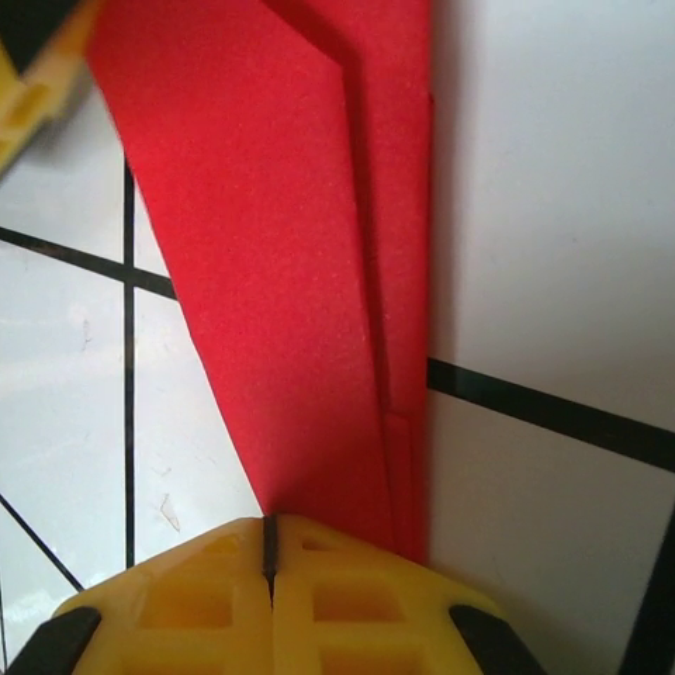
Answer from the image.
Question: Compute the depth of the layered red paper at (272, 118) in camera coordinates. Use millimetres. Leave out the unit.
Answer: 75

Question: Work out how much the end effector should move sideways and vertically to point at the layered red paper at (272, 118). Use millimetres. Leave out the unit. Use signs: + is right and up.
Answer: -1, +66

